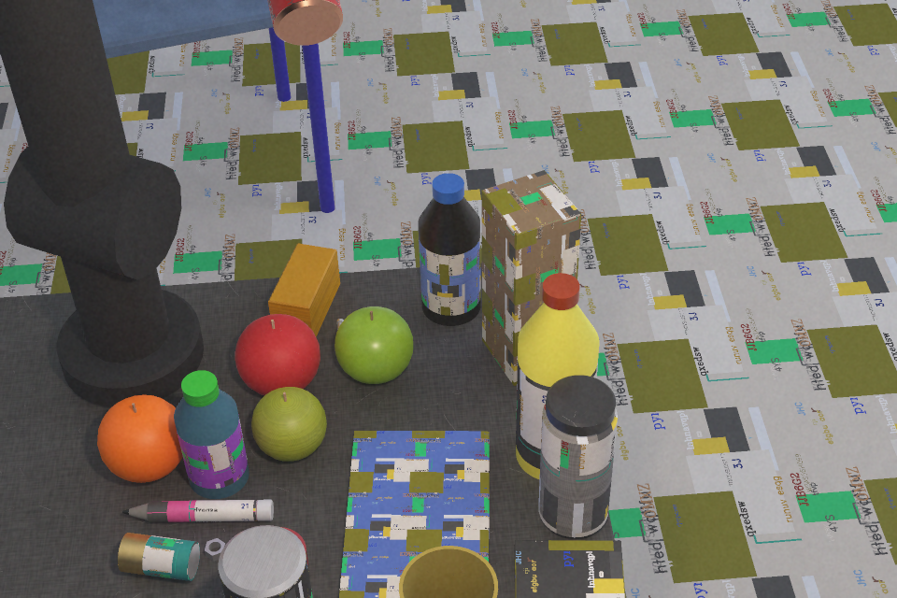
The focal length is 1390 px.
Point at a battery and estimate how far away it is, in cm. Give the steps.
Position in the image: (159, 556)
Opposite edges: (119, 551), (198, 561)
Span in the image = sqrt((198 - 119)^2 + (561 - 551)^2) = 80 px
Actual span ≈ 6.6 cm
Depth = focal length * actual span / span in the image = 1390 * 6.6 / 80 = 114.7 cm
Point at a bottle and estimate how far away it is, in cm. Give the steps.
Position in the image: (449, 254)
Opposite edges: (419, 250), (479, 248)
Span in the image = sqrt((479 - 419)^2 + (250 - 248)^2) = 60 px
Actual span ≈ 5.7 cm
Depth = focal length * actual span / span in the image = 1390 * 5.7 / 60 = 132.1 cm
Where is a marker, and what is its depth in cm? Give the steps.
Position in the image: (204, 511)
Opposite edges: (122, 512), (273, 510)
Span in the image = sqrt((273 - 122)^2 + (512 - 510)^2) = 151 px
Actual span ≈ 13.3 cm
Depth = focal length * actual span / span in the image = 1390 * 13.3 / 151 = 122.4 cm
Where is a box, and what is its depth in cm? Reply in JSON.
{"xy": [522, 256], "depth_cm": 120.8}
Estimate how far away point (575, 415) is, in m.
1.097
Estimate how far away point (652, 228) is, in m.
2.604
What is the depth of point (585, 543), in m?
1.156
